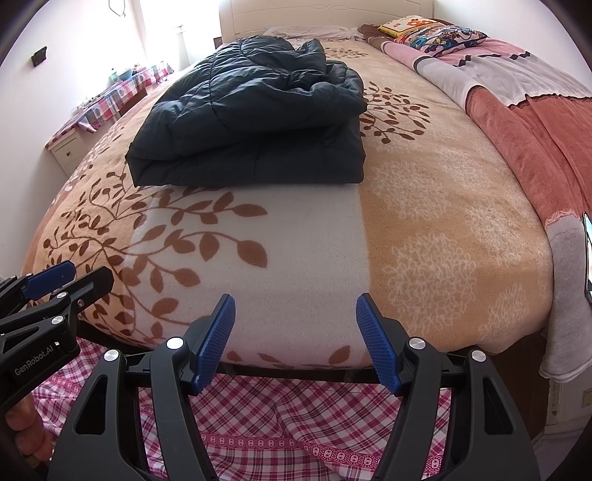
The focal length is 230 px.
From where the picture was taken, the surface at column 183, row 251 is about 21 cm away.
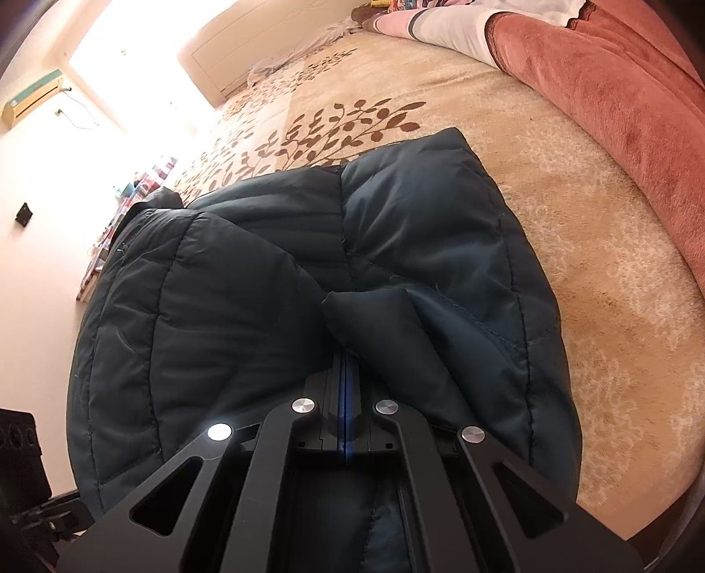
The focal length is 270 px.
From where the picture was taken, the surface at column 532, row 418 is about 7 cm away.
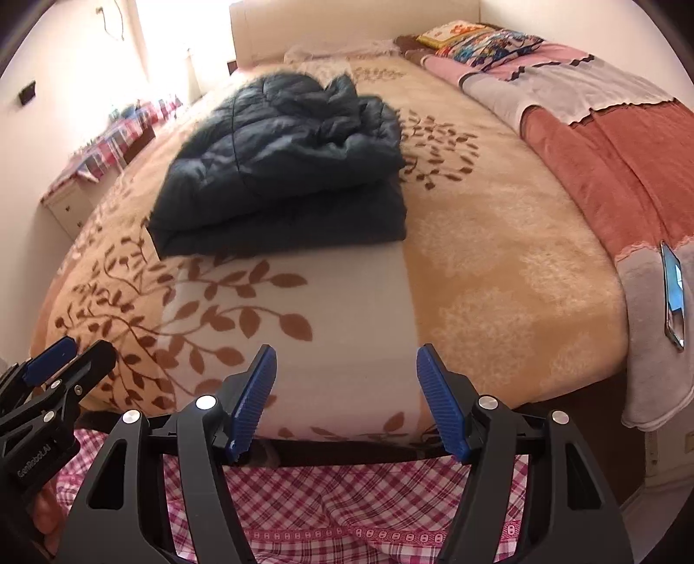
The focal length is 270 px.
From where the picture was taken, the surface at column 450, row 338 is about 22 cm away.
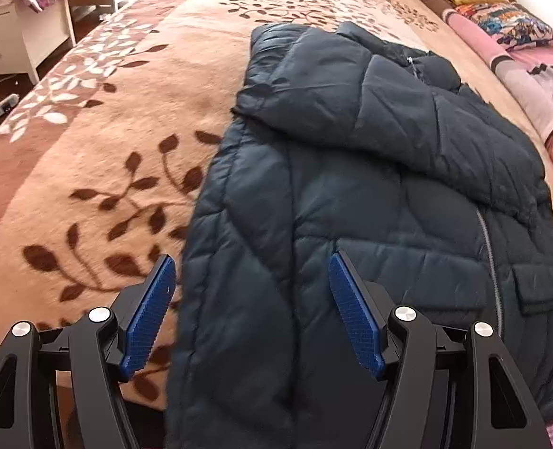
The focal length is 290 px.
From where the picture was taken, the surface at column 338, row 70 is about 25 cm away.
